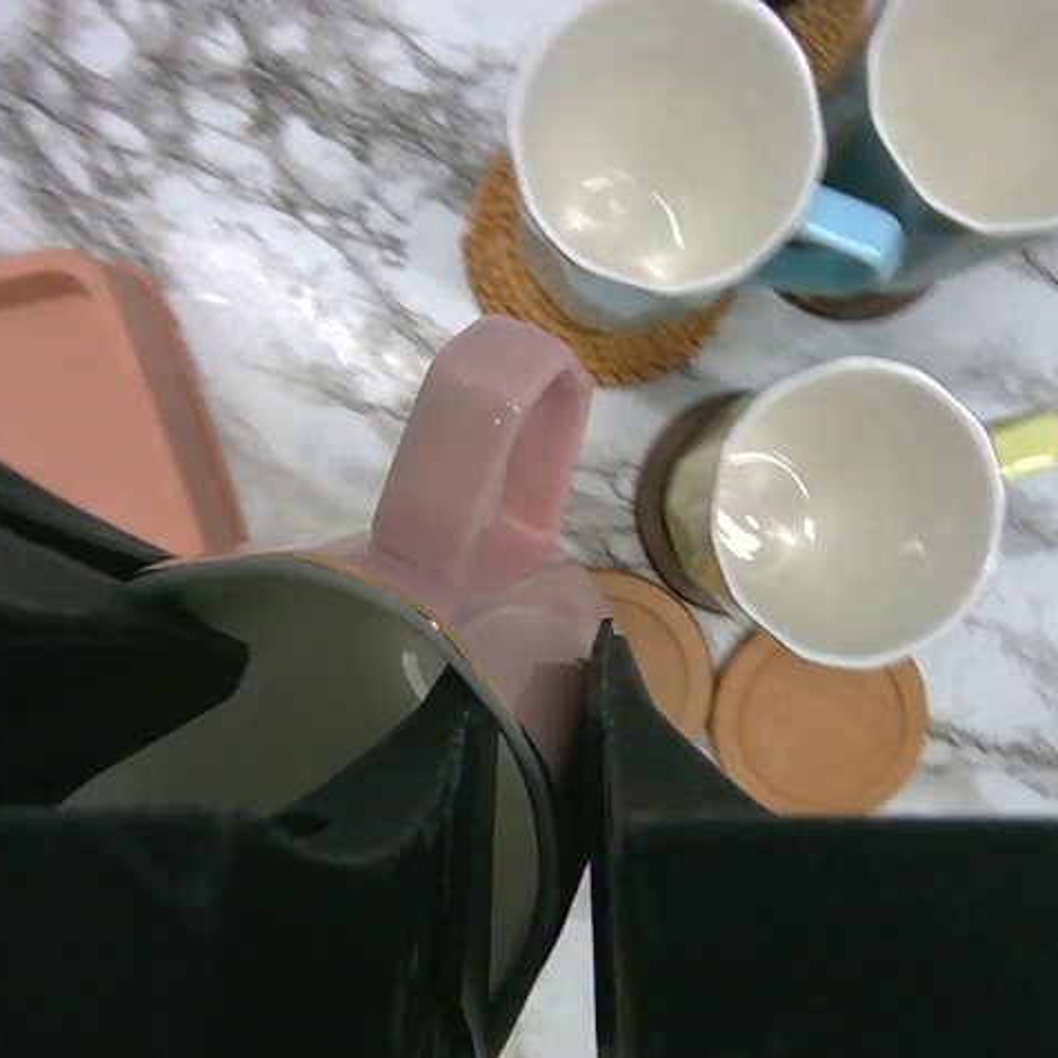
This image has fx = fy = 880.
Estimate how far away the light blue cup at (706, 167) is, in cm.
23.1
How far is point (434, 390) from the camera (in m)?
0.12
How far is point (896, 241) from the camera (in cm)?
24.5
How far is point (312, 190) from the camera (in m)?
0.33
